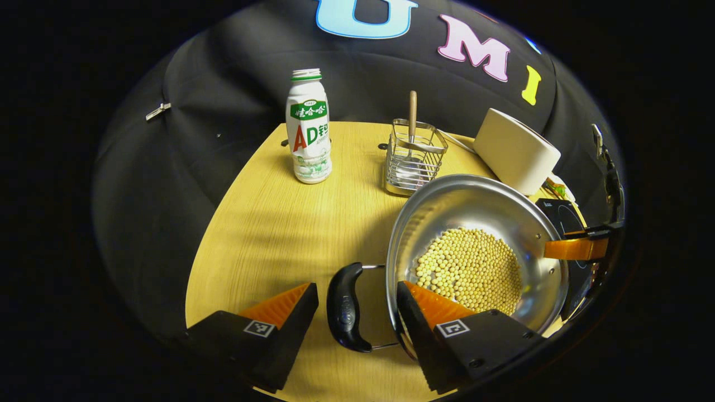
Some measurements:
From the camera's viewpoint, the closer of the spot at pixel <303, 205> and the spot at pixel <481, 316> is the spot at pixel <481, 316>.
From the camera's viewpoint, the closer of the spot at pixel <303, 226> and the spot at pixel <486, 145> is the spot at pixel <303, 226>.
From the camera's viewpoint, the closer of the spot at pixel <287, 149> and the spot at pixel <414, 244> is the spot at pixel <414, 244>.
